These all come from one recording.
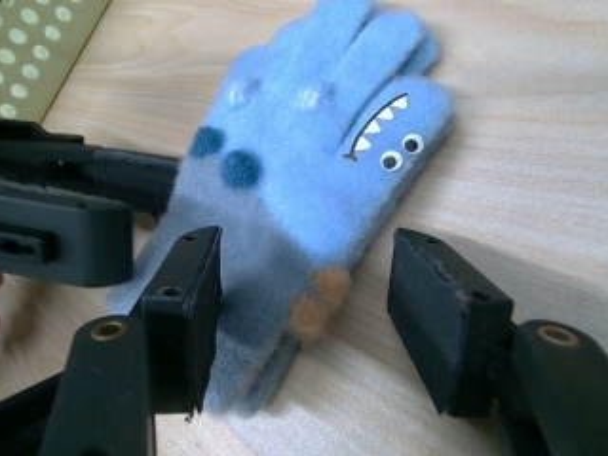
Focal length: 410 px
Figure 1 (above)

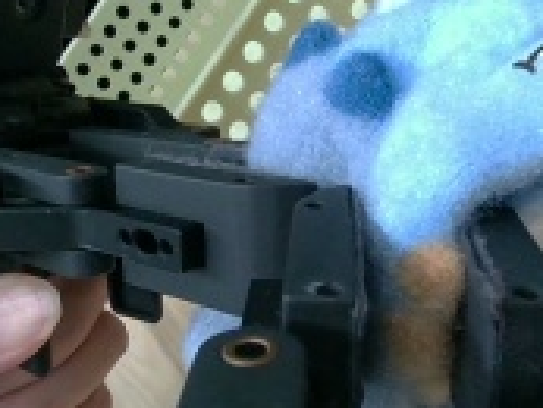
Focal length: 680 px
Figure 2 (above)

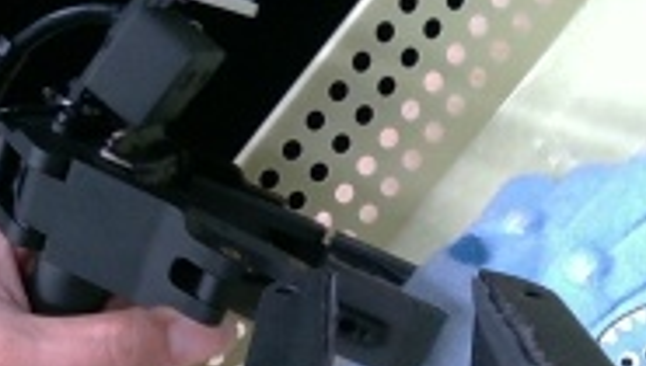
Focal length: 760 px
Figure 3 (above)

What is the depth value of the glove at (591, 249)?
240 mm

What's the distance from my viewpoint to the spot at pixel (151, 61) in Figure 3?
223 mm

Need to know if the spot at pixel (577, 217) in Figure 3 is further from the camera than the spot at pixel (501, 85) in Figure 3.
no

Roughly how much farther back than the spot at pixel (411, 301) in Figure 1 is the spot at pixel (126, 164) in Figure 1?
69 mm

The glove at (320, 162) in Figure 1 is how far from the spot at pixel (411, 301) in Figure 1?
51 mm

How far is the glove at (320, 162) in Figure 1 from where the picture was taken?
120 mm

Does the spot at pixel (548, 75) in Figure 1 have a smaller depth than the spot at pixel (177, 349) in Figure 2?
yes

